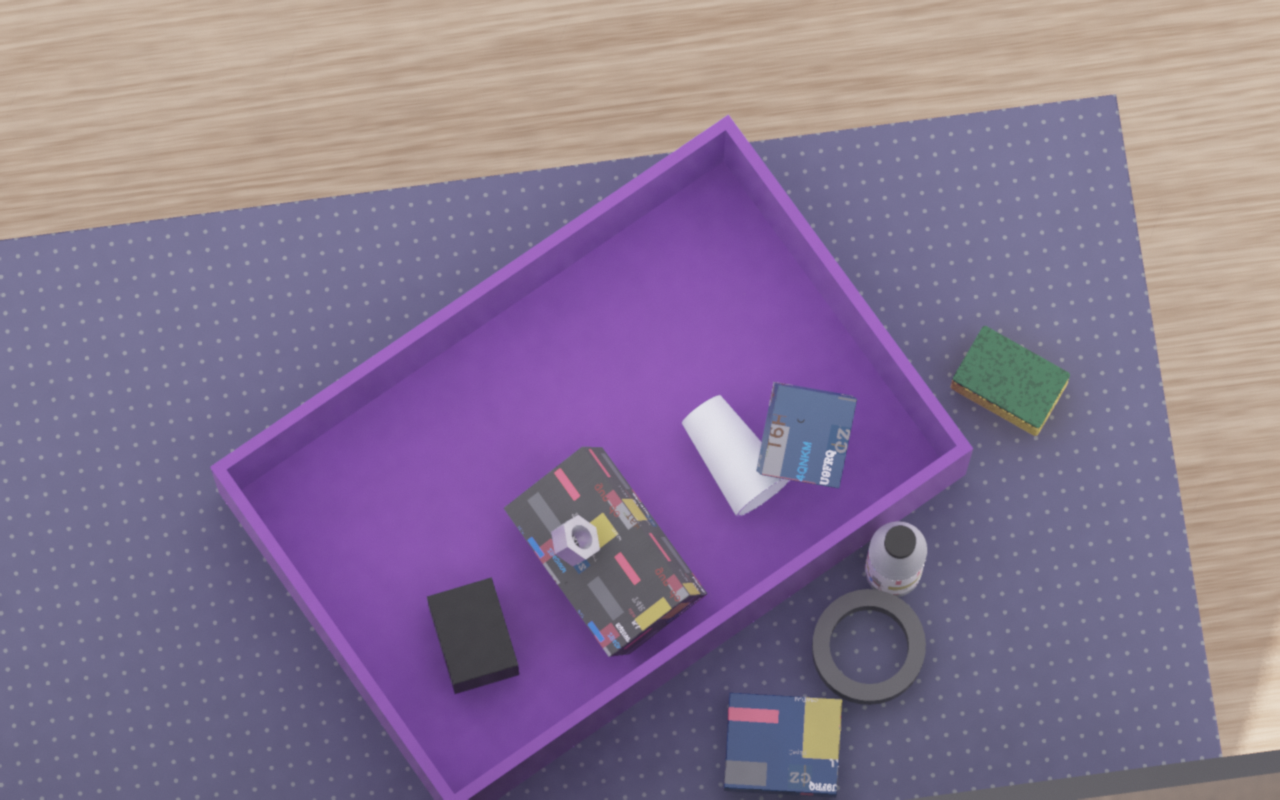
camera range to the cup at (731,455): 17.8 feet
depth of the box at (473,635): 17.7 feet
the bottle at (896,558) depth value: 17.5 feet
